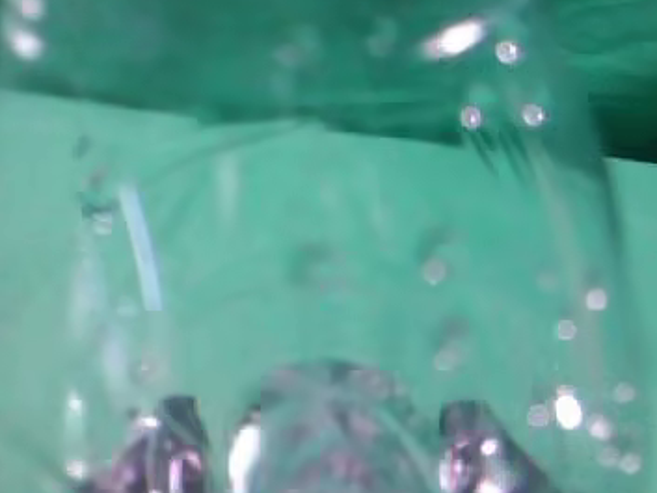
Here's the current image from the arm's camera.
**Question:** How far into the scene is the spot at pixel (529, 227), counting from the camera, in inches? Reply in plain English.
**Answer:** The spot at pixel (529, 227) appears at a camera distance of 18.3 inches.

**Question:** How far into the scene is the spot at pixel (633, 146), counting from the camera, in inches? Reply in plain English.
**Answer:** The spot at pixel (633, 146) appears at a camera distance of 20.8 inches.

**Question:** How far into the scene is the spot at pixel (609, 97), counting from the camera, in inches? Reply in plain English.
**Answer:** The spot at pixel (609, 97) appears at a camera distance of 20.3 inches.

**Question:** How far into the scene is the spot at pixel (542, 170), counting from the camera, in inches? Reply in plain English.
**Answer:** The spot at pixel (542, 170) appears at a camera distance of 19.4 inches.

